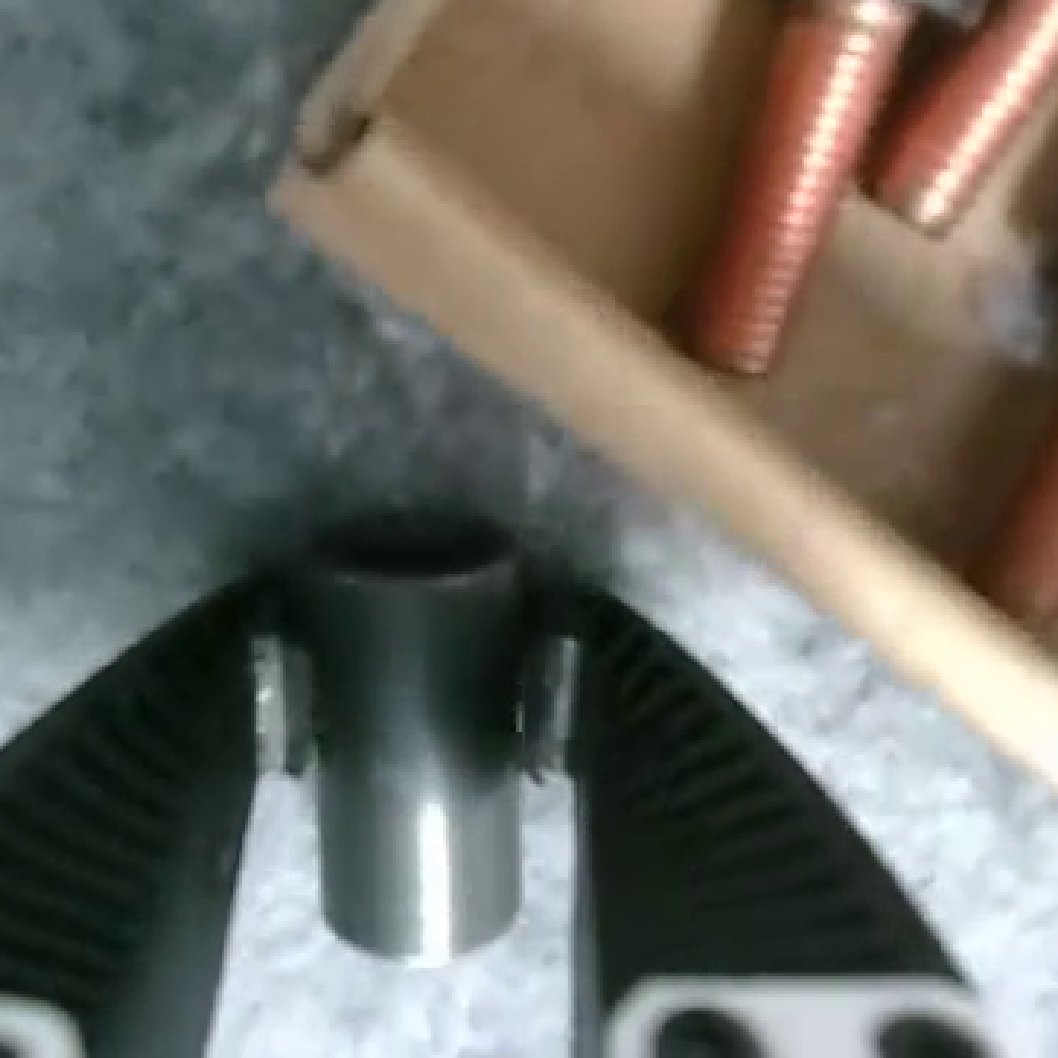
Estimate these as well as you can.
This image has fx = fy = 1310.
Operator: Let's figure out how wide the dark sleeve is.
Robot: 0.6 inches
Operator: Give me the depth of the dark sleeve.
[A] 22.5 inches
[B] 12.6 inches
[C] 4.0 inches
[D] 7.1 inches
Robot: C
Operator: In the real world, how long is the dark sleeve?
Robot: 1.4 inches
